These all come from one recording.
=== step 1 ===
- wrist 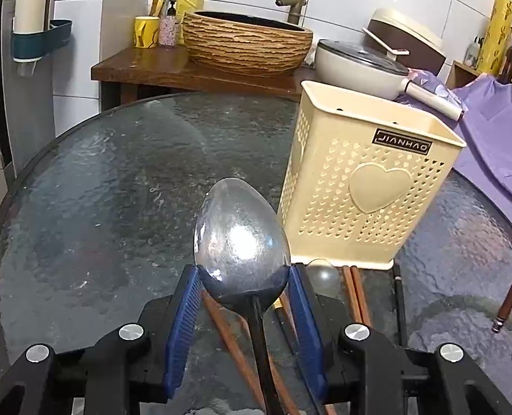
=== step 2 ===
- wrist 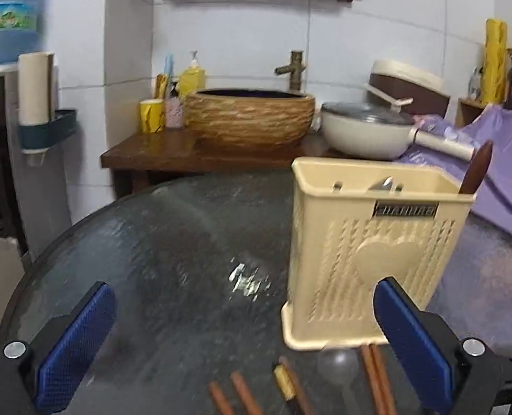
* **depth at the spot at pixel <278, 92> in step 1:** 0.770 meters
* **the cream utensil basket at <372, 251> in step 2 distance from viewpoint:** 0.225 meters
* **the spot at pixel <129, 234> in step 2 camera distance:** 0.441 meters
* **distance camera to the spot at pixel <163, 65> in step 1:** 0.784 meters
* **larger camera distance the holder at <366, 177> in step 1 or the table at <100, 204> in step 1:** The table
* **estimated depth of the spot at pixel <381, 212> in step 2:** 0.211 meters
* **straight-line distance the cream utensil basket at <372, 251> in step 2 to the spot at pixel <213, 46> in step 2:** 1.100 meters
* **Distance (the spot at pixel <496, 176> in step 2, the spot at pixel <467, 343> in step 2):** 0.871 meters
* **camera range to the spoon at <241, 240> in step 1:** 0.121 meters
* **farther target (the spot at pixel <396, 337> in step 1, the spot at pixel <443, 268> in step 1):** The spot at pixel <443, 268> in step 1
